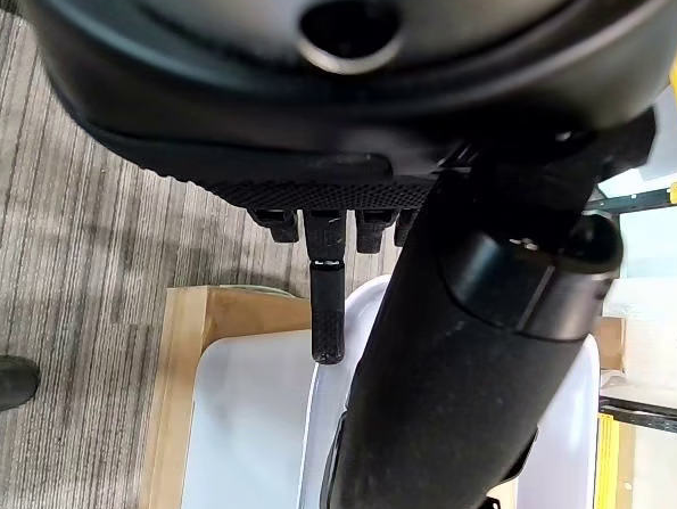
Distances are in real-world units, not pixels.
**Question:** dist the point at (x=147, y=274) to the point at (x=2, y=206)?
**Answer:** Approximately 6.9 in.

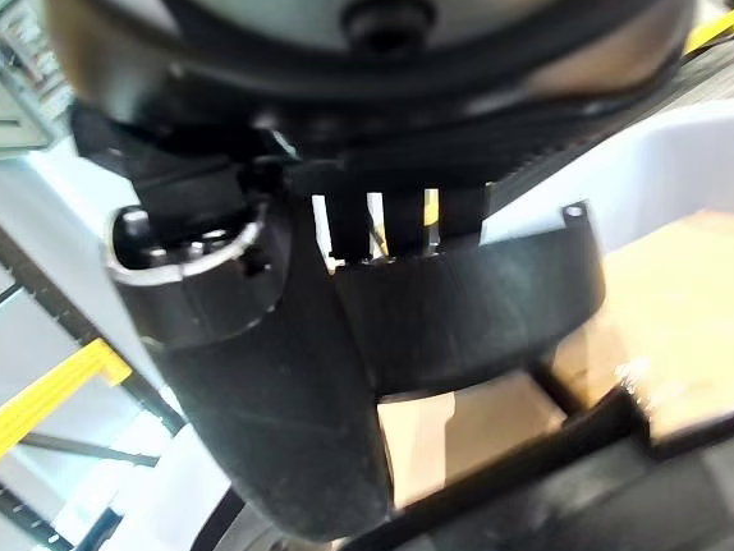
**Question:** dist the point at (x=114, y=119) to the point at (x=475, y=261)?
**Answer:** Approximately 3.1 in.

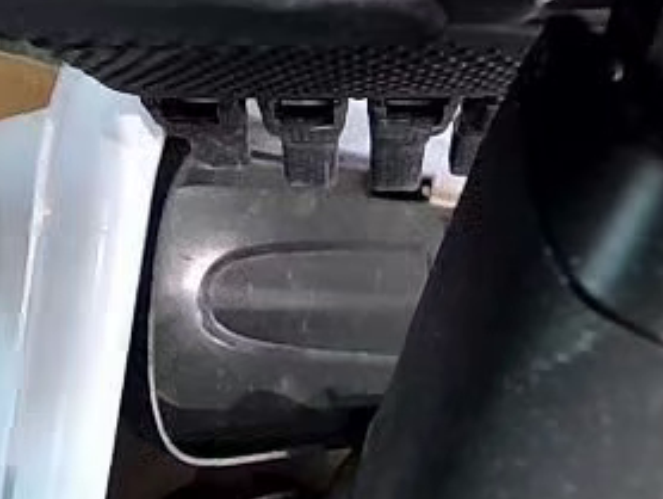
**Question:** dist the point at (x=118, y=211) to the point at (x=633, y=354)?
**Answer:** Approximately 7.9 in.

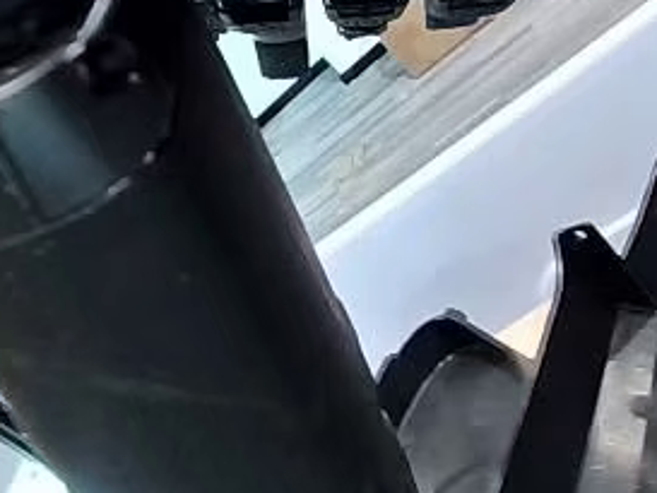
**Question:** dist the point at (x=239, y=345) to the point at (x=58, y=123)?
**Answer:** Approximately 1.1 in.

